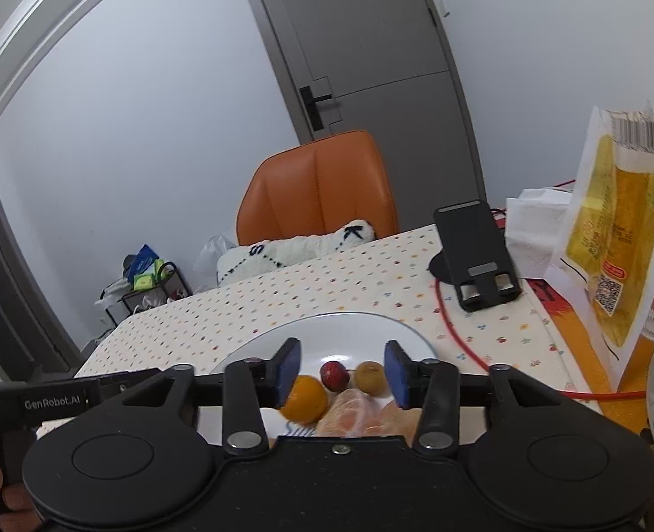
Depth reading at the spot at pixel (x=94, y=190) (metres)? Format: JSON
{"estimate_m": 1.72}
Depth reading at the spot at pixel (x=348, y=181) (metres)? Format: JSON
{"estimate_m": 0.74}
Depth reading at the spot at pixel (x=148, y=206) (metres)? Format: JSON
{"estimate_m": 1.76}
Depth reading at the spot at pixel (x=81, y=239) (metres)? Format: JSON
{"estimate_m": 1.88}
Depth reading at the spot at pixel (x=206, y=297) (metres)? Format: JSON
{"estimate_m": 0.54}
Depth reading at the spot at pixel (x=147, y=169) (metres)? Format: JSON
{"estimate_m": 1.66}
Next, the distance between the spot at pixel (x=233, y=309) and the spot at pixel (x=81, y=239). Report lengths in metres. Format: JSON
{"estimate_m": 2.19}
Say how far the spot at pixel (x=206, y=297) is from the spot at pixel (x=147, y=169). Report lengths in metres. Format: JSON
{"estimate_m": 1.54}
